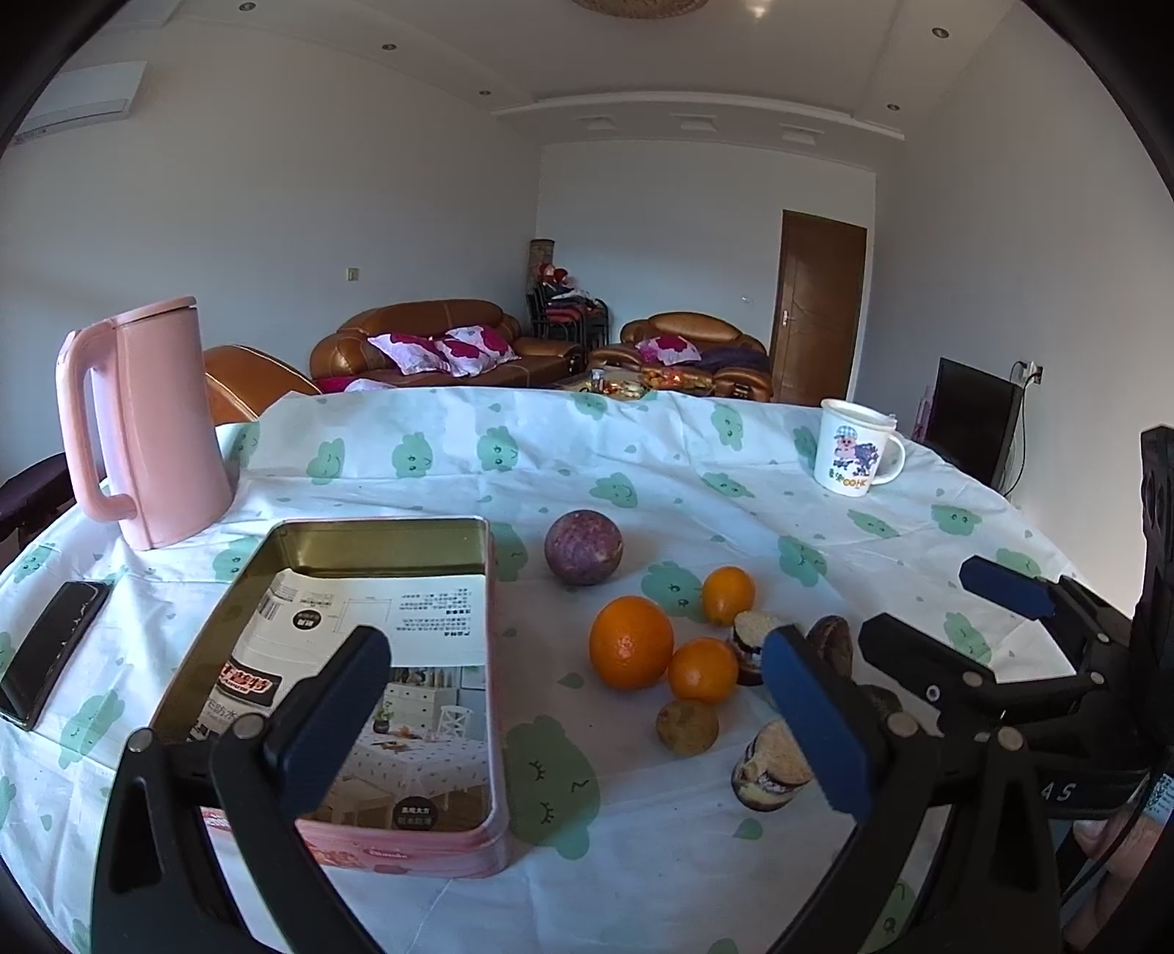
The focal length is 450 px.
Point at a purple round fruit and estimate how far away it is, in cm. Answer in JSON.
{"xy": [585, 544], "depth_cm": 27.6}
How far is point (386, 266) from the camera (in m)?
2.68
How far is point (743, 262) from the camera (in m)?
3.70
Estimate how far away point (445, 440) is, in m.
0.47
